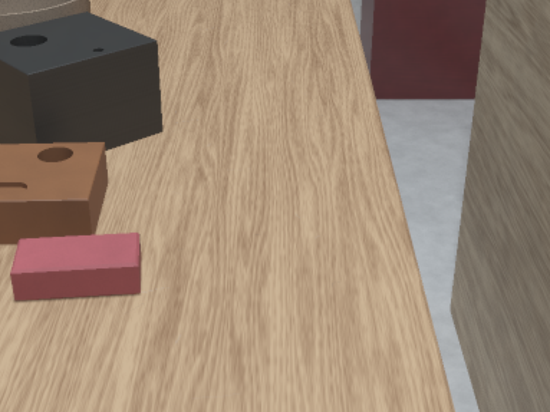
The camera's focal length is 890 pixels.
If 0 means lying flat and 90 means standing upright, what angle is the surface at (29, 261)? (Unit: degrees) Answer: 1°
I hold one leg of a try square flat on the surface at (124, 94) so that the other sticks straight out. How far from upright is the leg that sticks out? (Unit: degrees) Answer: 90°
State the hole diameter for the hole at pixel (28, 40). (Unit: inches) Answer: 0.9 inches
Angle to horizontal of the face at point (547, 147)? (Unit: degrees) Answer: 90°
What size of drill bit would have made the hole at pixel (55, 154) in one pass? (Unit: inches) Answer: 0.8 inches
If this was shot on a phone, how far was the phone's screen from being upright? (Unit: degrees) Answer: 29°
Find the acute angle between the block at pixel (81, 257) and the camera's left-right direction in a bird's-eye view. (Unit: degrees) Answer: 7°
